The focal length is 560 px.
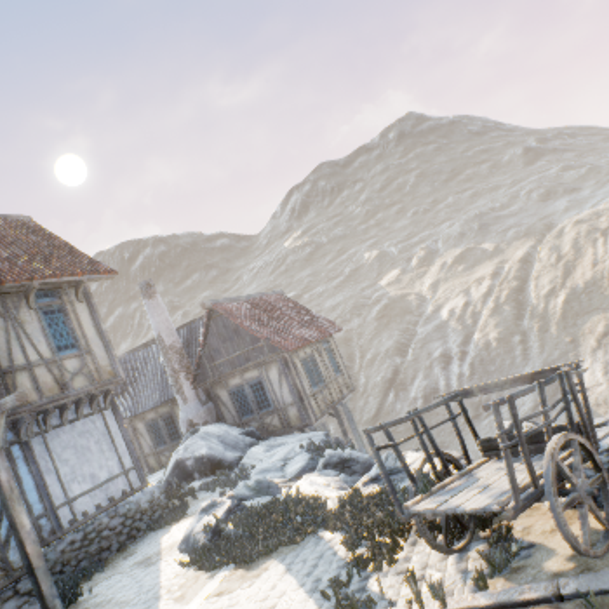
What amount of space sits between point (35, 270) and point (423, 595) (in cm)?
1204

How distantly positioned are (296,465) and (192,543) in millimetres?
3780

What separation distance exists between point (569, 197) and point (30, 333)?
7071cm

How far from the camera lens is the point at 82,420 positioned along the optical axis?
14084 mm

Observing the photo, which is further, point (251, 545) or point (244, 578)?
point (251, 545)

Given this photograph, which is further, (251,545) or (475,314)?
(475,314)

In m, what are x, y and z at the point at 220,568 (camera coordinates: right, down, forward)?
(-1.46, 4.55, 9.19)

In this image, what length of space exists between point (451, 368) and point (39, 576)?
41.6 meters

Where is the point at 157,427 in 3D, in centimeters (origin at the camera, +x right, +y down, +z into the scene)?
(-679, 570, 2475)

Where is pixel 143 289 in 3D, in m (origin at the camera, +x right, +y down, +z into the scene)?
(-6.94, -0.55, 23.42)

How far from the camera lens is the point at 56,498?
12.6 meters

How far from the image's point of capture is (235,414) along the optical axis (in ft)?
74.3

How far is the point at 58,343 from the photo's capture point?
1368 centimetres

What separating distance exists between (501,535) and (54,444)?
10.7m

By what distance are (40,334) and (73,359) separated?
1052mm

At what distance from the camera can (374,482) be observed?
394 inches

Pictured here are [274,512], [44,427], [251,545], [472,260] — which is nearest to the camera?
[251,545]

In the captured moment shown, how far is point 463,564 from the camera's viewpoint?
6296 millimetres

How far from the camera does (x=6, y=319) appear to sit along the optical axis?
1263 cm

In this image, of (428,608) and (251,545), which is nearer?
(428,608)

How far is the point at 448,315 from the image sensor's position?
55261 mm

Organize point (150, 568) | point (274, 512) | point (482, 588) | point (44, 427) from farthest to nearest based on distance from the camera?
point (44, 427)
point (150, 568)
point (274, 512)
point (482, 588)

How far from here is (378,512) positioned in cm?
829
